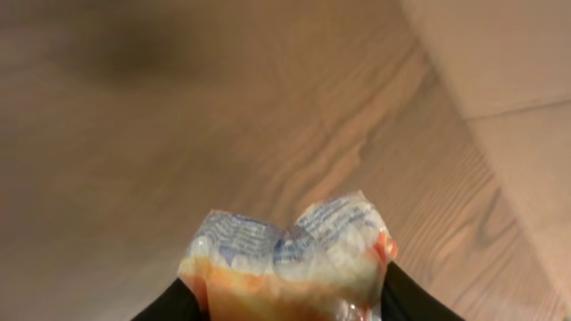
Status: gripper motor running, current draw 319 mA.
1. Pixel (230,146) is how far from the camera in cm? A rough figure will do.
26 centimeters from the camera.
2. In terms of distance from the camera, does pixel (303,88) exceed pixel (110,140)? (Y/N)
Y
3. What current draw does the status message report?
319 mA
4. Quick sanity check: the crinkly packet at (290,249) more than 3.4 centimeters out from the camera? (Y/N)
Y
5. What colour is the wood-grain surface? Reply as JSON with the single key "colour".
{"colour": "brown"}
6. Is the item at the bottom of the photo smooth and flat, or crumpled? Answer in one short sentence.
It is crumpled.
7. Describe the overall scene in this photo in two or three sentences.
A blurry close-up looks down on a brown wood-grain surface, with a pale area in the upper right corner. At the bottom edge, dark gripper fingers are on either side of a crinkled, shiny item with white, blue and orange colouring.
